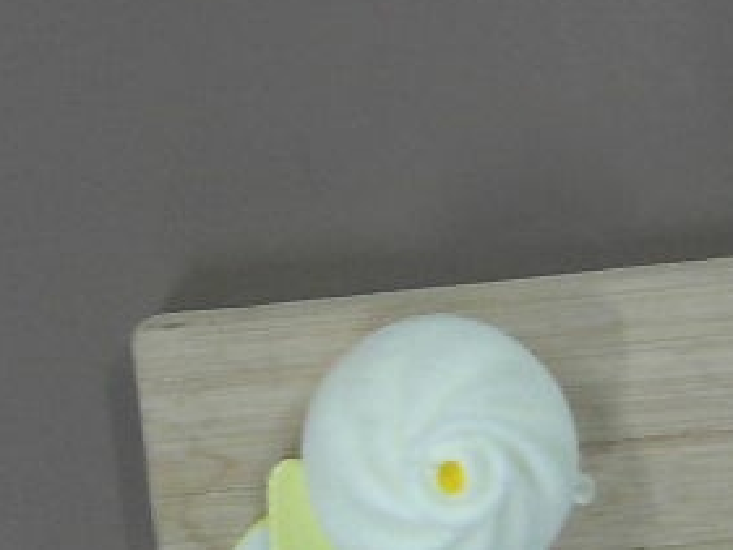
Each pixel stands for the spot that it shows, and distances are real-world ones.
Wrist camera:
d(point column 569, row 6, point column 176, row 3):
95 mm
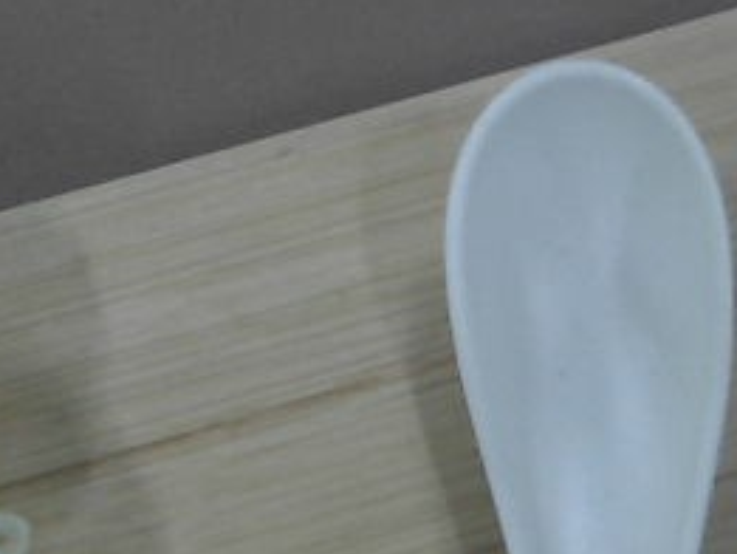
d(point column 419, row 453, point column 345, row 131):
47 mm
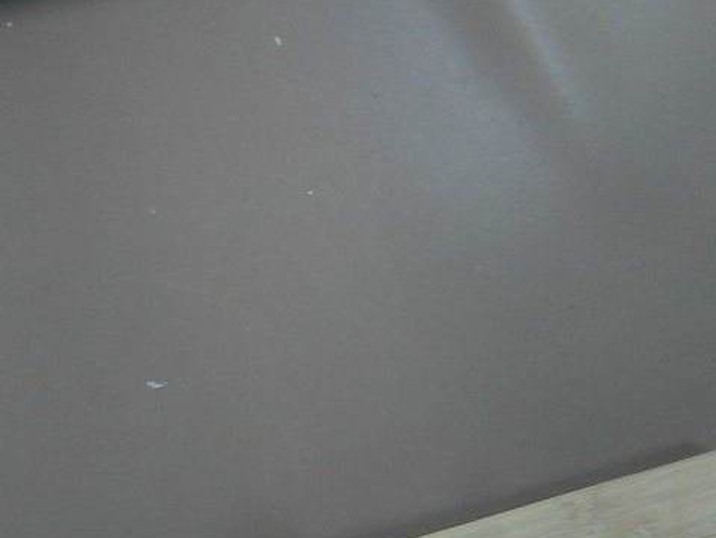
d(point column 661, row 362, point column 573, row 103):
163 mm
